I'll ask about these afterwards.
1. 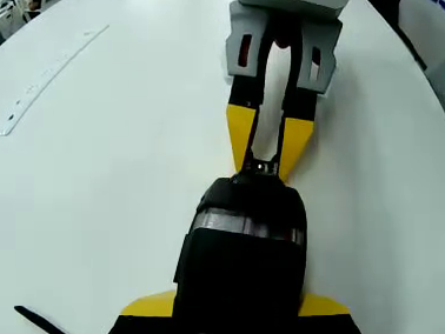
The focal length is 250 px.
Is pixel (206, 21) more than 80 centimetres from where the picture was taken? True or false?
False

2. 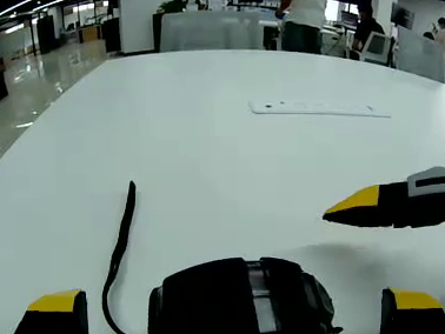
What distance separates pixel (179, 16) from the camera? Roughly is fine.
106 centimetres.

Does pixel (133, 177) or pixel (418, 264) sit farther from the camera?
Pixel (133, 177) is further away.

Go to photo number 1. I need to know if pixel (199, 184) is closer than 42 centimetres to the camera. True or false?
True

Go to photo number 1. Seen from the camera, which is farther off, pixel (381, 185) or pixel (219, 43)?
That would be pixel (219, 43).

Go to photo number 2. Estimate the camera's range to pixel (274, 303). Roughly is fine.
Somewhere near 8 centimetres.

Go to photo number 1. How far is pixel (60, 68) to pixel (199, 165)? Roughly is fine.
Close to 33 centimetres.

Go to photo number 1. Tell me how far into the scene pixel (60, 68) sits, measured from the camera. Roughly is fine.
The depth is 33 centimetres.

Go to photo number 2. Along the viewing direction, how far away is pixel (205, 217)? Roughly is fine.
About 23 centimetres from the camera.

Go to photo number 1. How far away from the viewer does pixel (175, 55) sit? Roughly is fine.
Pixel (175, 55) sits about 30 centimetres away.

